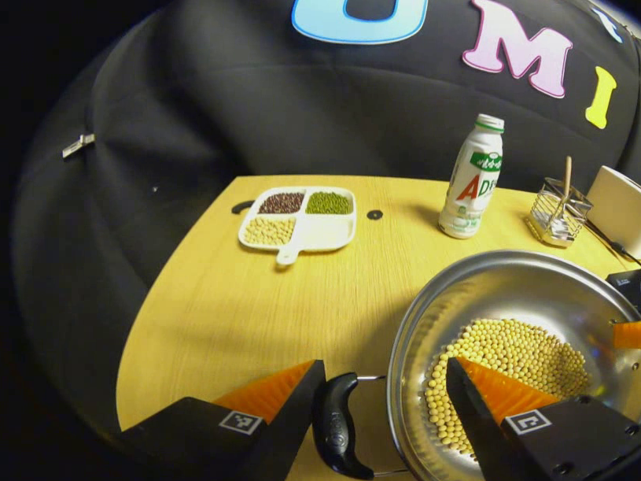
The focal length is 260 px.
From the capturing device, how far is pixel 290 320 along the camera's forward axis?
0.237 metres

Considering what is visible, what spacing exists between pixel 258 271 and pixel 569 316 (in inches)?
14.61

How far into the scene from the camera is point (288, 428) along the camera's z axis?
0.077 m

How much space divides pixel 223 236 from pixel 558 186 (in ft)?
1.961

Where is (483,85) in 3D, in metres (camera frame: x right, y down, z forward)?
(0.352, -0.440, 0.402)

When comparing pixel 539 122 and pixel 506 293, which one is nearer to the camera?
pixel 506 293

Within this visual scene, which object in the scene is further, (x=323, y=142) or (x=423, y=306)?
(x=323, y=142)

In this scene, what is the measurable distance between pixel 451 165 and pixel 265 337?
585 millimetres

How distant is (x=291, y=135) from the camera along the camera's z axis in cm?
49.9

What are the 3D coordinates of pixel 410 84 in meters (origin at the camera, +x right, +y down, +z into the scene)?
(0.169, -0.395, 0.430)

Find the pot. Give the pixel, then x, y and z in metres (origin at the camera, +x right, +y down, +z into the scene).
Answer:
(524, 307), at (0.215, 0.084, 0.197)

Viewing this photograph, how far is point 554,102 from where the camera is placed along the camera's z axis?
372mm

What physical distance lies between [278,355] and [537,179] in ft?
2.717

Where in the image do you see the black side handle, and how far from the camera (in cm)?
(337, 427), 9.1 cm

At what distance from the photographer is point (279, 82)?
1.377ft

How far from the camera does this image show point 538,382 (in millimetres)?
132

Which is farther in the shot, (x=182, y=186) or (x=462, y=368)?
(x=182, y=186)

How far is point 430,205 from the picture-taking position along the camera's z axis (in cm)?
41.6

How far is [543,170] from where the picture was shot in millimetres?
511
